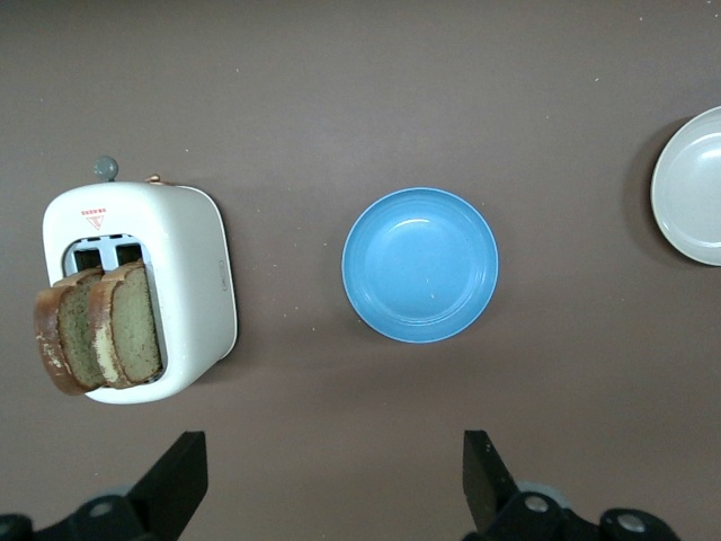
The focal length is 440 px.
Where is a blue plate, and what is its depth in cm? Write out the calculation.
Position in the image: (419, 265)
Endpoints: (341, 265), (497, 265)
Size in the image = 497 - 341 = 156 px
Actual size ≈ 19.8 cm
Distance from the camera = focal length · actual size / size in the image = 440 · 19.8 / 156 = 55.8 cm
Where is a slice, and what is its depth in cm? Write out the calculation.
Position in the image: (121, 320)
Endpoints: (112, 271), (132, 385)
Size in the image = √((132 - 112)² + (385 - 271)²) = 116 px
Actual size ≈ 10.4 cm
Distance from the camera = focal length · actual size / size in the image = 440 · 10.4 / 116 = 39.4 cm
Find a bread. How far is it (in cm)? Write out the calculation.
Position in the image: (61, 304)
Endpoints: (67, 277), (70, 393)
Size in the image = √((70 - 67)² + (393 - 277)²) = 116 px
Actual size ≈ 10.2 cm
Distance from the camera = focal length · actual size / size in the image = 440 · 10.2 / 116 = 38.7 cm
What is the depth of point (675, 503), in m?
0.62
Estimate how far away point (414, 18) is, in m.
0.54
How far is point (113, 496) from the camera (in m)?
0.11
